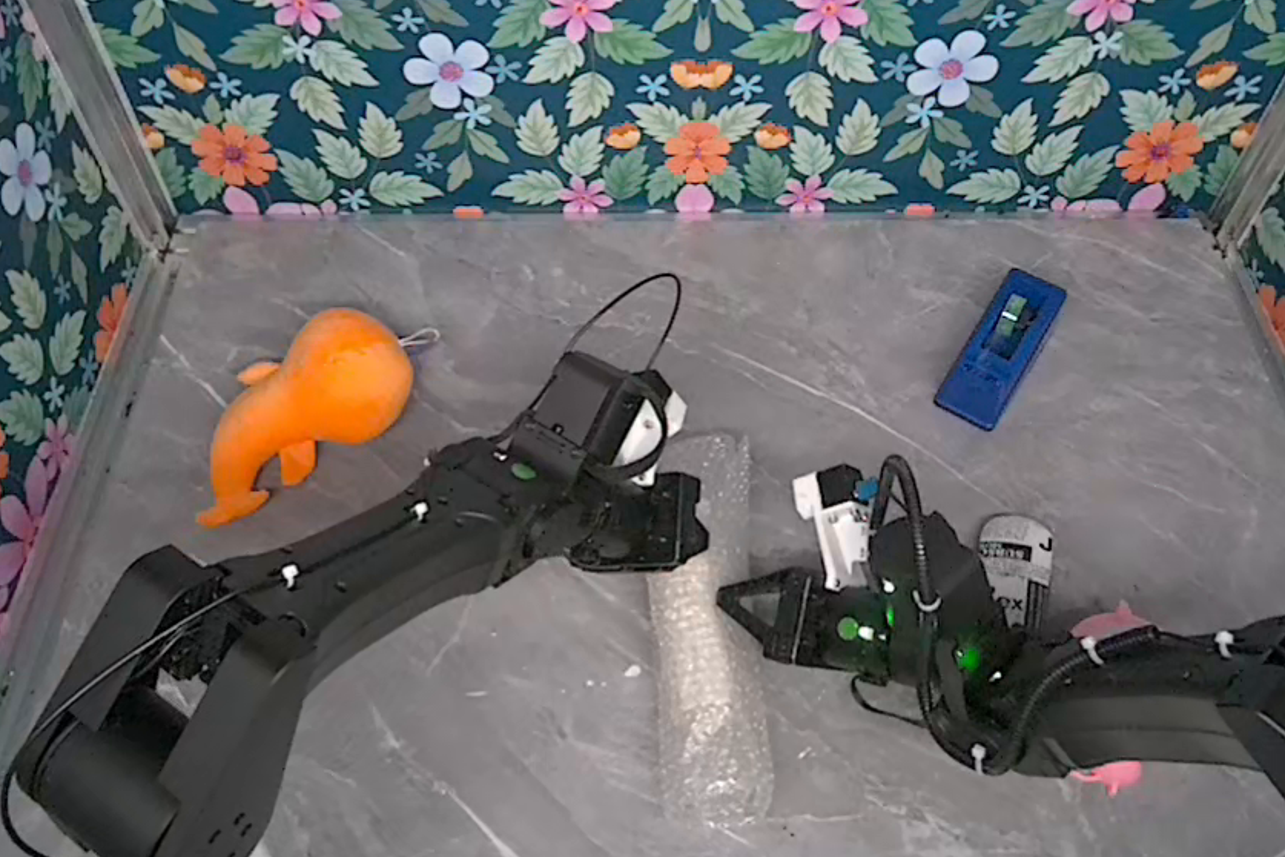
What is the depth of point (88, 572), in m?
0.973
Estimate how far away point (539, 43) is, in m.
1.095
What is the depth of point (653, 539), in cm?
79.0
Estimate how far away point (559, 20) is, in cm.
107.9
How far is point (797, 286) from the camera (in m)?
1.174
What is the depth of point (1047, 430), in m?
1.062
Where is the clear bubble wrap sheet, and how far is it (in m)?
(716, 734), 0.814 m
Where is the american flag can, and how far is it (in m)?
(1018, 549), 0.941 m
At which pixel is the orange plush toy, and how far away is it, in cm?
(344, 377), 99.9 cm
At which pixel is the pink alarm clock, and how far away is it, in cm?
(1113, 776), 84.9 cm
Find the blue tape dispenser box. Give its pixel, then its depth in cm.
(978, 387), 102.5 cm
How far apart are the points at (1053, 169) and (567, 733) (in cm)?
77.8
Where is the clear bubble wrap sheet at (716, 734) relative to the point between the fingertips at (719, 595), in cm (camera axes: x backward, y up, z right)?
6.2, -8.6, -0.7
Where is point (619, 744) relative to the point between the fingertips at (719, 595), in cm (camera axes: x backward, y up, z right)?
-0.1, -11.7, -7.8
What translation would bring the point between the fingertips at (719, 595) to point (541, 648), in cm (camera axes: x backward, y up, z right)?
-5.0, -5.6, -14.3
